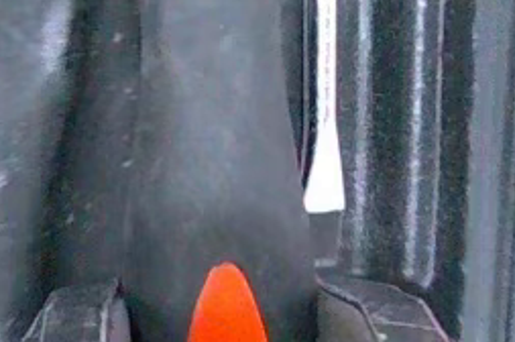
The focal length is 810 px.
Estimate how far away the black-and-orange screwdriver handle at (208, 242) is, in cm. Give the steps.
True size: about 2.3 cm
Edges: (124, 247), (309, 238)
Size in pixels = sqrt((309 - 124)^2 + (247 - 238)^2) = 185 px
Depth = focal length * true size / size in pixels = 810 * 2.3 / 185 = 10.1 cm
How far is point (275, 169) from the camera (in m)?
0.096
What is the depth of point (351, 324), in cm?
9.1
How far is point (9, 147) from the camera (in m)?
0.089
